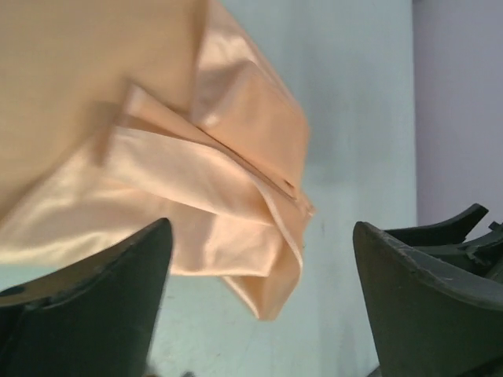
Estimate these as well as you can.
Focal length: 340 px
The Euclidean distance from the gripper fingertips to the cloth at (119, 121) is 18 centimetres.
